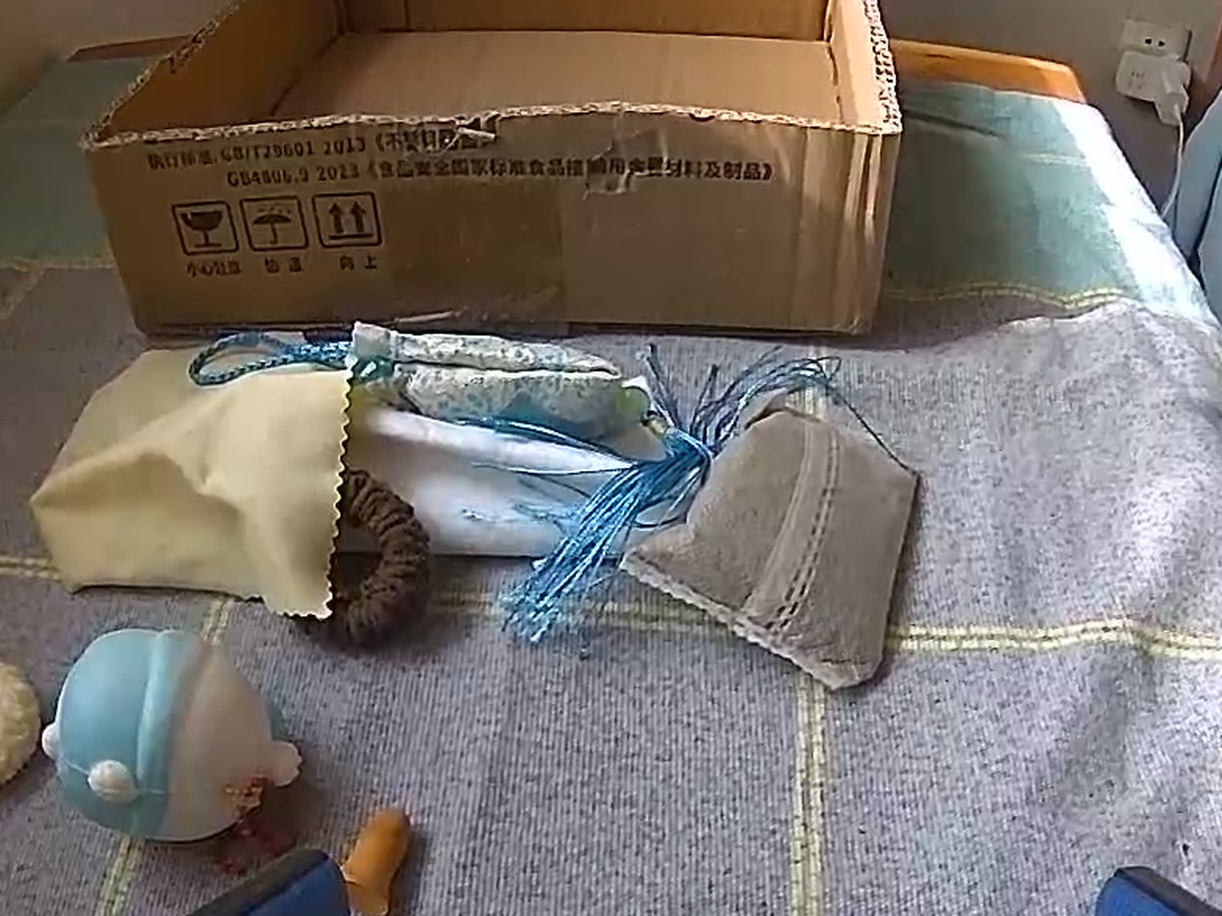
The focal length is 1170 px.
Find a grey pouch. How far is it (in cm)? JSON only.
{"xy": [785, 546], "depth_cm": 27.5}
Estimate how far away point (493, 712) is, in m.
0.265
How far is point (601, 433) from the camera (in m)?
0.297
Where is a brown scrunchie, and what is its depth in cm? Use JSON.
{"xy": [378, 595], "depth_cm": 26.7}
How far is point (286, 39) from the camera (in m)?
0.440
